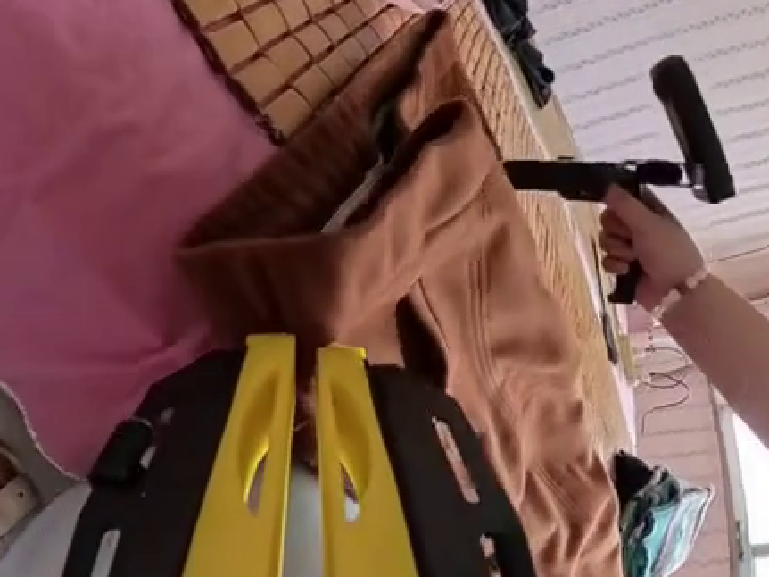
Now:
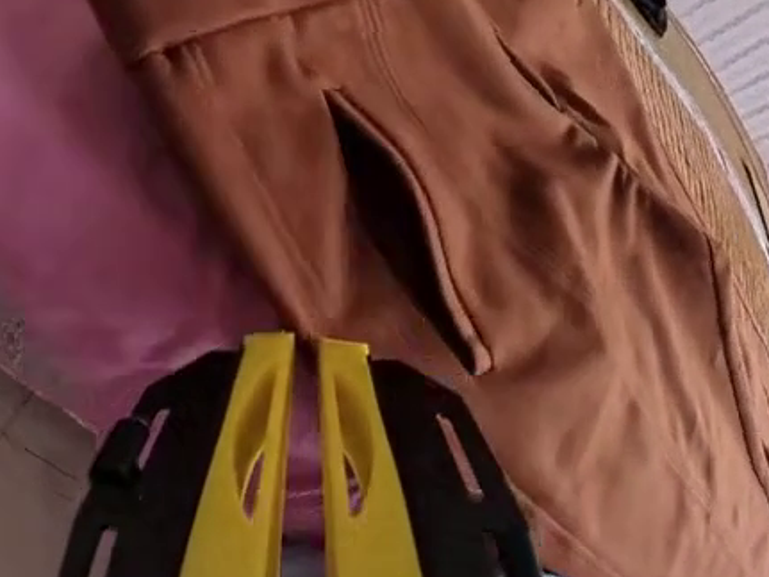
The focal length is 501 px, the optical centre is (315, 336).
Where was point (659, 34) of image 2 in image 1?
[539, 106]
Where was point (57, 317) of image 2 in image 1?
out of view
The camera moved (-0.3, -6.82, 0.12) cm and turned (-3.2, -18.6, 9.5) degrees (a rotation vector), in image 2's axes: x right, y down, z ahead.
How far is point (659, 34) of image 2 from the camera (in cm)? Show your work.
Match in image 1: (539, 106)
Lens distortion: too large to triangulate
Depth by eye ≈ 96.6 cm
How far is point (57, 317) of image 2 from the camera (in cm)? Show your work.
Match in image 1: out of view, so can't triangulate
Depth by eye ≈ 20.6 cm
